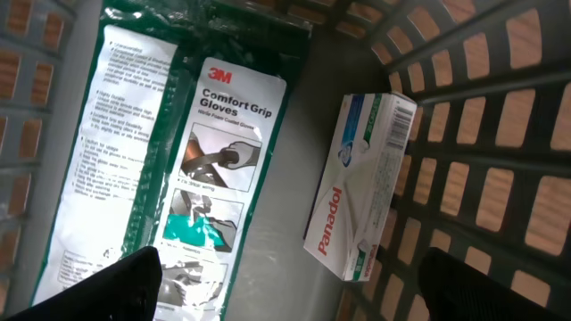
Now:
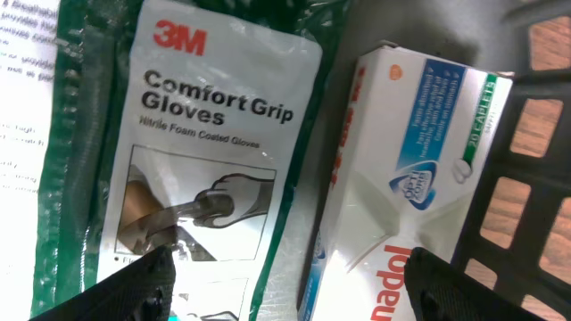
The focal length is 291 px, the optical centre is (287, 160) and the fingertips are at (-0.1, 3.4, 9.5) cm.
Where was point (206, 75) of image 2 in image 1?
[230, 92]
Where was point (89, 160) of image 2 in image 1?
[173, 128]
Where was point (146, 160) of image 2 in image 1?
[199, 130]
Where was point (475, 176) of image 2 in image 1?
[372, 149]
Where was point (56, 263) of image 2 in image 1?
[150, 179]
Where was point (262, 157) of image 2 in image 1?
[255, 134]
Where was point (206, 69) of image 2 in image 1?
[230, 90]
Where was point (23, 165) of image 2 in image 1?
[144, 128]
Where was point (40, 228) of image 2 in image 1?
[146, 160]
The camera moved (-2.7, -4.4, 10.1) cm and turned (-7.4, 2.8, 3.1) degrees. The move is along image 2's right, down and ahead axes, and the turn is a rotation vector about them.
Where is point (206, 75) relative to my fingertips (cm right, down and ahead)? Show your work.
Match in image 1: (230, 92)
Lens distortion: small
Without the rotation = (230, 92) rotated by (7.4, -2.8, -3.1) degrees = (208, 54)
Parallax in y = 54 − 75 = -21 px
Pixels from centre = 54 − 160 = -106 px
Depth = (focal length × move down − pixels from centre × move ahead) / parallax = (291 × (-4.4) − (-106) × 10.1) / (-21) = (-1280.4 − (-1070.6)) / (-21) = -209.8 / (-21) = 10.0 cm
Right of the camera = (x − centre x) × depth / focal length = (206 − 287) × 10.0 / 291 = -2.8 cm
Down from the camera = (y − centre y) × depth / focal length = (75 − 160) × 10.0 / 291 = -2.9 cm
Offset = (right, down, depth) − fingertips = (-2.8, -2.9, 10.0) − (-0.1, 3.4, 9.5) = (-2.7, -6.3, 0.5) cm
If I closed now, would that point be between the fingertips? no
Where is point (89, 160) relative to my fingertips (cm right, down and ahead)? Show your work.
Match in image 1: (173, 128)
Lens distortion: small
Without the rotation = (173, 128) rotated by (7.4, -2.8, -3.1) degrees = (151, 95)
Parallax in y = 95 − 160 = -65 px
Pixels from centre = 95 − 160 = -65 px
Depth = (focal length × move down − pixels from centre × move ahead) / parallax = (291 × (-4.4) − (-65) × 10.1) / (-65) = (-1280.4 − (-656.5)) / (-65) = -623.9 / (-65) = 9.6 cm
Right of the camera = (x − centre x) × depth / focal length = (89 − 287) × 9.6 / 291 = -6.5 cm
Down from the camera = (y − centre y) × depth / focal length = (160 − 160) × 9.6 / 291 = 0.0 cm
Offset = (right, down, depth) − fingertips = (-6.5, 0.0, 9.6) − (-0.1, 3.4, 9.5) = (-6.4, -3.4, 0.1) cm
If I closed now, would that point be between the fingertips? no
